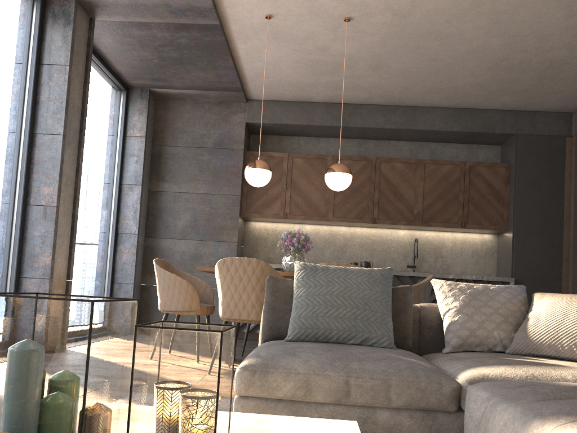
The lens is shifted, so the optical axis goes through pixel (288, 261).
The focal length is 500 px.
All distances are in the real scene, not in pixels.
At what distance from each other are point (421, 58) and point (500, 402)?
440 cm

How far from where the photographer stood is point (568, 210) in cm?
609

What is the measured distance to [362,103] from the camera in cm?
630

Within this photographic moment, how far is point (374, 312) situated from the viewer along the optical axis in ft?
7.83

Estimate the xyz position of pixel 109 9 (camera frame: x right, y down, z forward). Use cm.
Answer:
(-158, -223, 440)

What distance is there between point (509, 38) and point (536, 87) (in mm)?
1230

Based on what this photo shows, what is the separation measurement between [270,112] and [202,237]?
1.82 meters

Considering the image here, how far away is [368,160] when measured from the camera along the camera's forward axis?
640 cm

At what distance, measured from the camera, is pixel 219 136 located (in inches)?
251

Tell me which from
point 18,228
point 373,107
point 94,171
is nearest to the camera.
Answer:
point 18,228

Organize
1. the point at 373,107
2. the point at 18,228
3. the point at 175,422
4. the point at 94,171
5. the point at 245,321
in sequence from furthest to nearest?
the point at 373,107, the point at 94,171, the point at 18,228, the point at 245,321, the point at 175,422

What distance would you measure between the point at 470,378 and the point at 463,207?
15.9 feet

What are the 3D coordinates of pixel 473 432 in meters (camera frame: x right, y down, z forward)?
(0.60, 0.55, 1.62)

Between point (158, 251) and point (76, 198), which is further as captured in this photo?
point (158, 251)

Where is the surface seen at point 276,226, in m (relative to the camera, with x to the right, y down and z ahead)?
(-0.16, -0.49, 6.76)

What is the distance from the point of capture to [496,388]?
1.62 m

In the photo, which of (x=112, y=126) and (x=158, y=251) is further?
(x=158, y=251)

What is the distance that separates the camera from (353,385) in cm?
184

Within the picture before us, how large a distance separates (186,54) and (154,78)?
81 centimetres

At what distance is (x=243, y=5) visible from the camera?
4303mm

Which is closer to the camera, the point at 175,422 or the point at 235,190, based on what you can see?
the point at 175,422

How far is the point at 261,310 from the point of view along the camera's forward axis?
347 centimetres

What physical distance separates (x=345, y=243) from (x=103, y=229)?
3050mm
